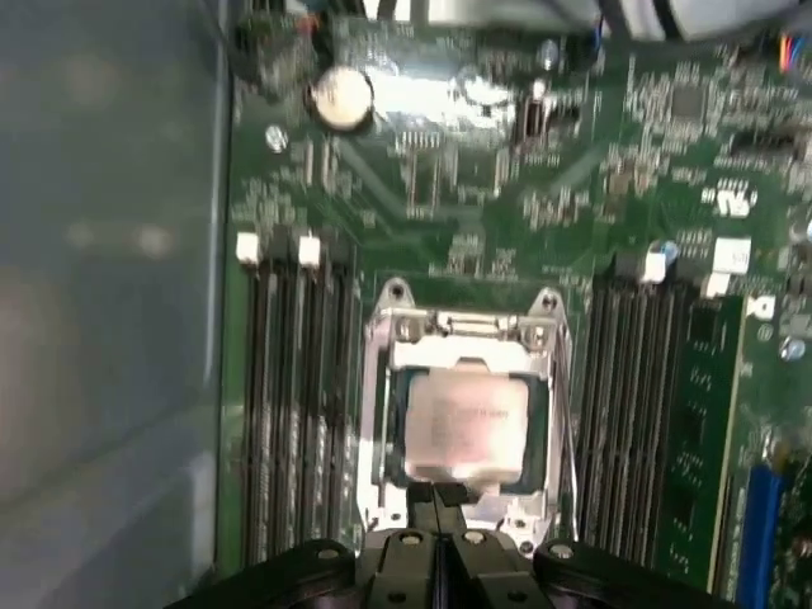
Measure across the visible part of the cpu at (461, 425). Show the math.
True size: about 4.5 cm
Edge pixels: (404, 422), (527, 430)
Size in pixels = sqrt((527 - 404)^2 + (430 - 422)^2) = 123 px
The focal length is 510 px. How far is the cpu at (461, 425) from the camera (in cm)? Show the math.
Distance = focal length * true size / size in pixels = 510 * 4.5 / 123 = 18.7 cm
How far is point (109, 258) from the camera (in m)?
0.116
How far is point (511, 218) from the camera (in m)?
0.184
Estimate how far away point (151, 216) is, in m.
0.135
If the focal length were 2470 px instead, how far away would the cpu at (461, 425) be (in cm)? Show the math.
Distance = focal length * true size / size in pixels = 2470 * 4.5 / 123 = 90.4 cm
